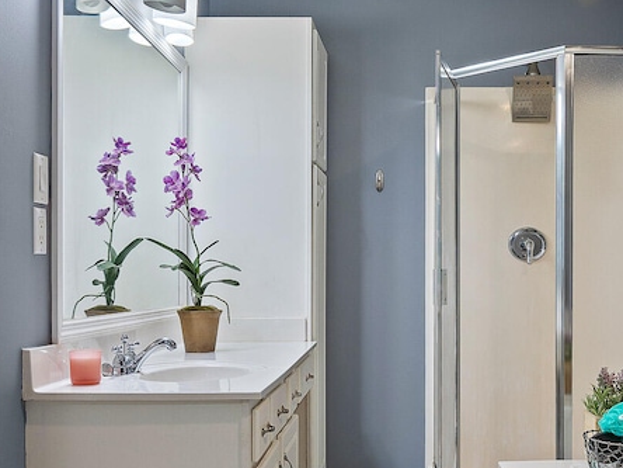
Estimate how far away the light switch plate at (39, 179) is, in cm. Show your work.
Endpoints: (41, 154), (40, 206)
True span ≈ 12.9 cm
Span in the image = sqrt((41 - 40)^2 + (206 - 154)^2) = 52 px
Focal length ≈ 840 px
Depth = focal length * true span / span in the image = 840 * 12.9 / 52 = 208.4 cm
